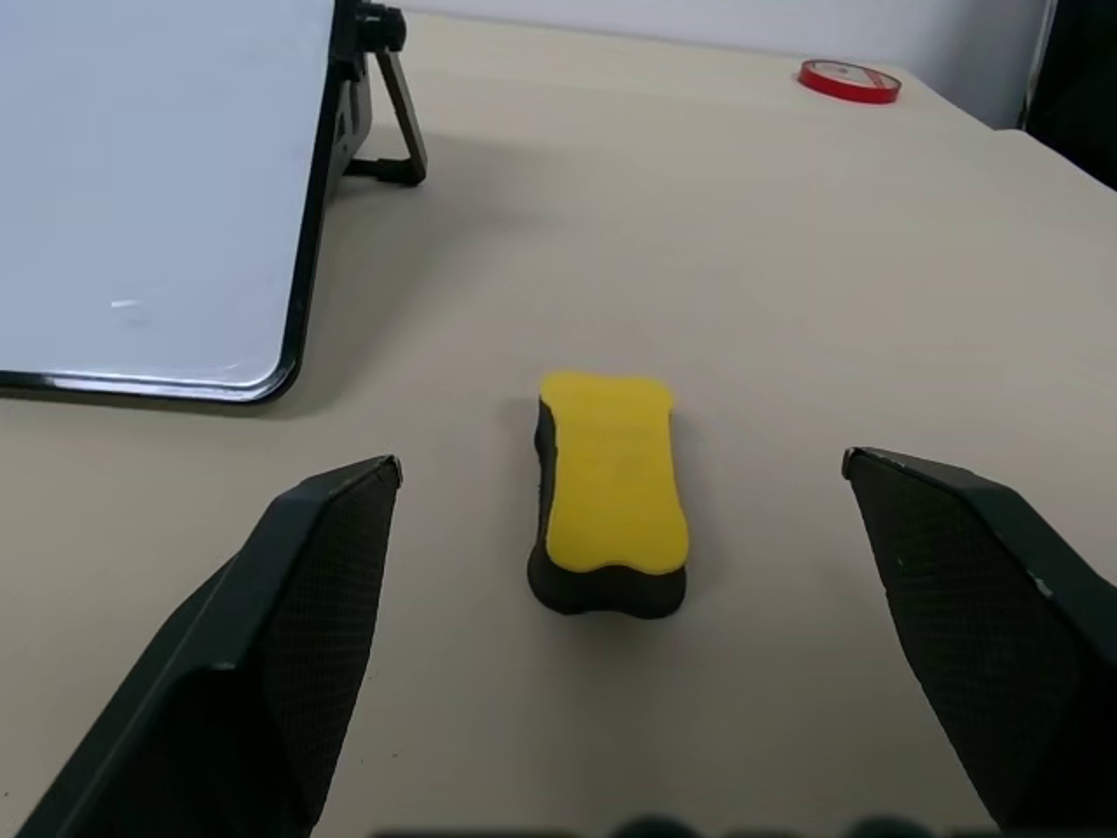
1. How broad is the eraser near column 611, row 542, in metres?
0.033 metres
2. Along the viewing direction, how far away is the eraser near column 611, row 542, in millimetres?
153 millimetres
